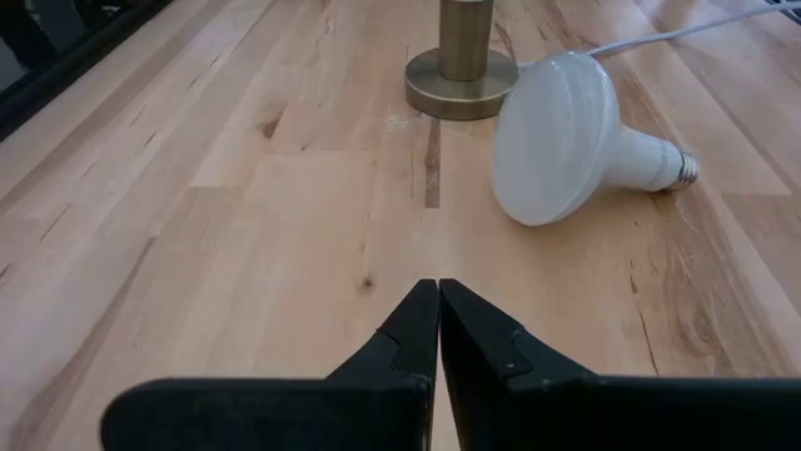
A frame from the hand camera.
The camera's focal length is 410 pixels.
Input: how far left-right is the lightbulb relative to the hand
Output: Right by 7.1 cm.
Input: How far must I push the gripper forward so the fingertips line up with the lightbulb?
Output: 10.6 cm.
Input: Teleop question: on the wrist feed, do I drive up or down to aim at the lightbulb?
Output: Up.
